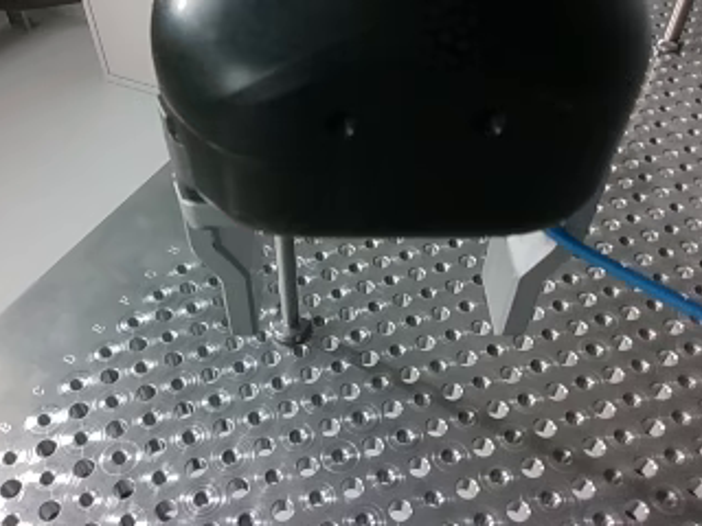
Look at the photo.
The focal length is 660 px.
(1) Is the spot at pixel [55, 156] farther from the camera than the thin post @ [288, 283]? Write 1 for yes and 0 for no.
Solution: 1
